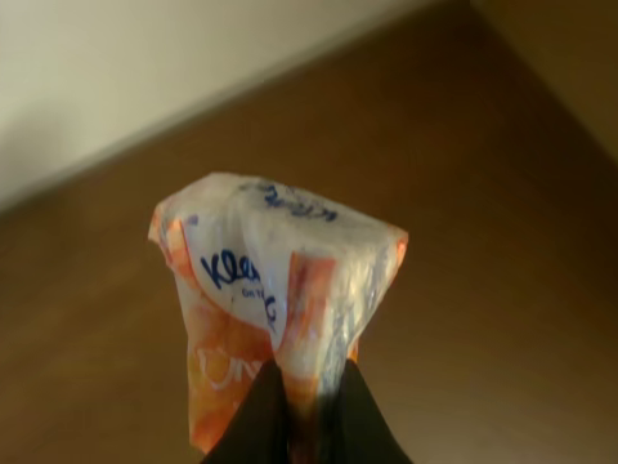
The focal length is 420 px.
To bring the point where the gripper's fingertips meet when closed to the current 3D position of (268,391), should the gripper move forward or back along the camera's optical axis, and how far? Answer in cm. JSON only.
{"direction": "back", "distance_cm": 1.8}

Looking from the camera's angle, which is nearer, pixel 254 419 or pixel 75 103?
pixel 254 419

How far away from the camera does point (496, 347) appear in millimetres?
324

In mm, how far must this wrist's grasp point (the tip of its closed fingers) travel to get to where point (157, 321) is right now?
229

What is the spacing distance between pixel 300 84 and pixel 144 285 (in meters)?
0.22

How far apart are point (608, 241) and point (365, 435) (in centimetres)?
40.2

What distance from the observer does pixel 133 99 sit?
0.29m

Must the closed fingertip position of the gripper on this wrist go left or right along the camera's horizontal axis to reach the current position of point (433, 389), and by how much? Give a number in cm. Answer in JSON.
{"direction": "right", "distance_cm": 9.2}

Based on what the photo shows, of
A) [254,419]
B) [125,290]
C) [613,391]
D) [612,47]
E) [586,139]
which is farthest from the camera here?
[586,139]

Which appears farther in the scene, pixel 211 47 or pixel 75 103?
pixel 211 47

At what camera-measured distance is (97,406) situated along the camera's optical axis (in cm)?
27.2

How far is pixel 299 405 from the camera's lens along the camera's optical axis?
3.05 inches

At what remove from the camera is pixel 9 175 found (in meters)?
0.28

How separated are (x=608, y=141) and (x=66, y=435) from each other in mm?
511

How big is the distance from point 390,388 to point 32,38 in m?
0.31

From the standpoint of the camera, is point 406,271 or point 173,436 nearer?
point 173,436

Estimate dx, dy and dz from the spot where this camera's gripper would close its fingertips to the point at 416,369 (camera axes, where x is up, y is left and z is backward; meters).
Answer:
(-0.067, -0.081, -0.214)

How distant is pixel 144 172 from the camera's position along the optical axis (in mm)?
333

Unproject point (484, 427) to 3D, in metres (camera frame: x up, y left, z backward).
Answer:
(-0.140, -0.126, -0.301)

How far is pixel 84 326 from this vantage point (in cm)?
28.7

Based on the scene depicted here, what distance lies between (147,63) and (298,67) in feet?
0.49

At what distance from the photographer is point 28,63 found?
8.65 inches

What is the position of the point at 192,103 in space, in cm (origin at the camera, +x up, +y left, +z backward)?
(10.3, 9.4, -33.4)

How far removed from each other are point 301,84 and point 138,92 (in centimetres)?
15.2

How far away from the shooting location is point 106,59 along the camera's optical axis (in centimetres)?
24.8

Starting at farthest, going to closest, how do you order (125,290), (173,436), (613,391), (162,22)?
(613,391), (125,290), (173,436), (162,22)

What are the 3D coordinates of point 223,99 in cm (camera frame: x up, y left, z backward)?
(11.2, 7.3, -35.3)
